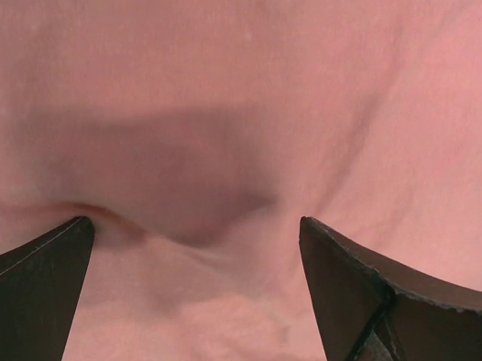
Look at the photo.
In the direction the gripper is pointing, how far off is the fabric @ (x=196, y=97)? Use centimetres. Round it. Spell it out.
Three centimetres.

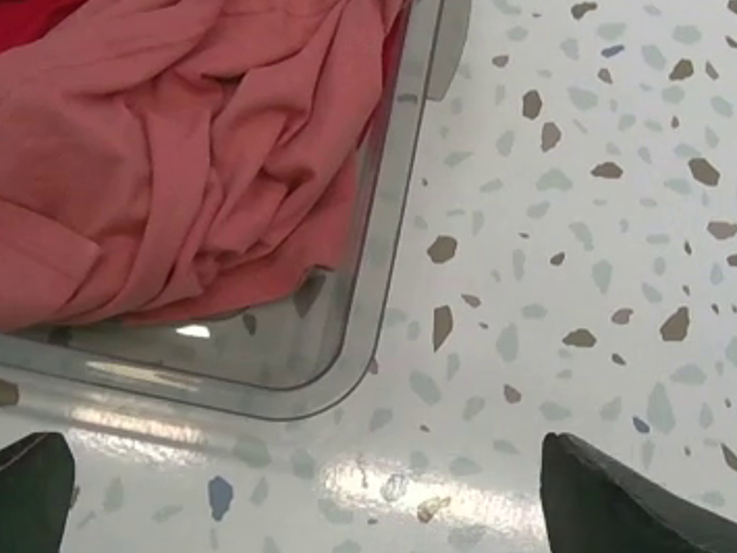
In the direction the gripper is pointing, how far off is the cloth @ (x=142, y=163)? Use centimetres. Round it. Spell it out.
Twenty-two centimetres.

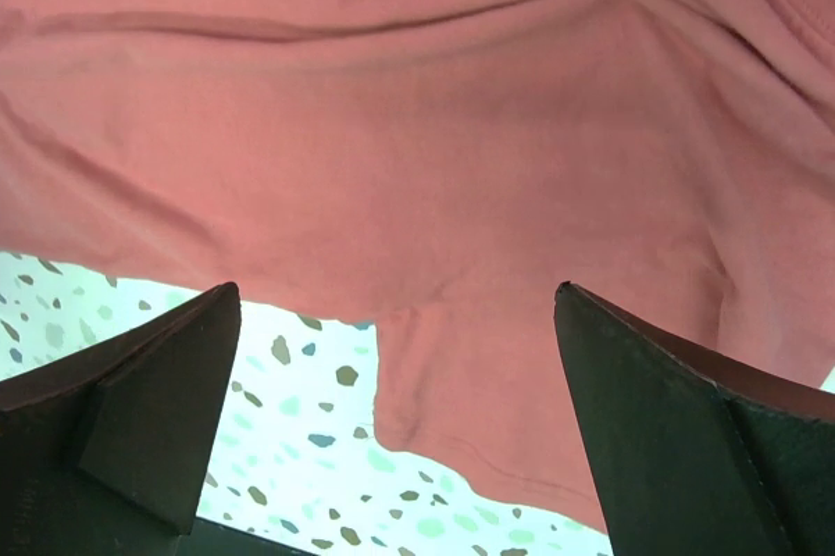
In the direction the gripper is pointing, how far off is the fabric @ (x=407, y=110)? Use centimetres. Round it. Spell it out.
Nine centimetres.

